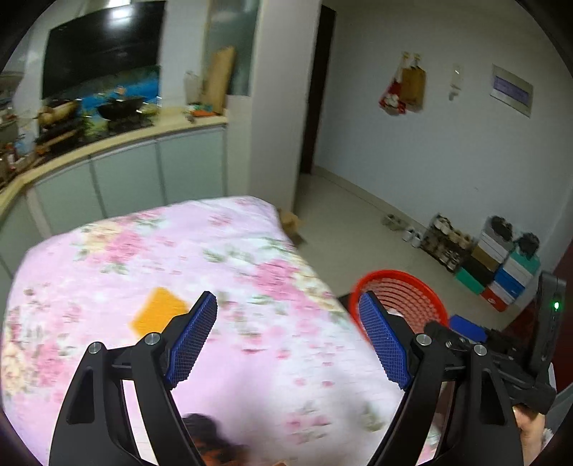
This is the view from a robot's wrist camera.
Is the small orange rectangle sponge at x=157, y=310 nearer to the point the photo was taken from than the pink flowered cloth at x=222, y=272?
Yes

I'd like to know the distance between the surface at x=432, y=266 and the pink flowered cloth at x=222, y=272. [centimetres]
Approx. 167.9 centimetres

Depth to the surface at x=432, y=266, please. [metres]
Approx. 1.448 metres

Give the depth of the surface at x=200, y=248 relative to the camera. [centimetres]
Approx. 37.2 centimetres

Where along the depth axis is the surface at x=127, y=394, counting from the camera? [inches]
Approx. 6.3 inches

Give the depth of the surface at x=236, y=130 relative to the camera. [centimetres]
Approx. 100.8 centimetres

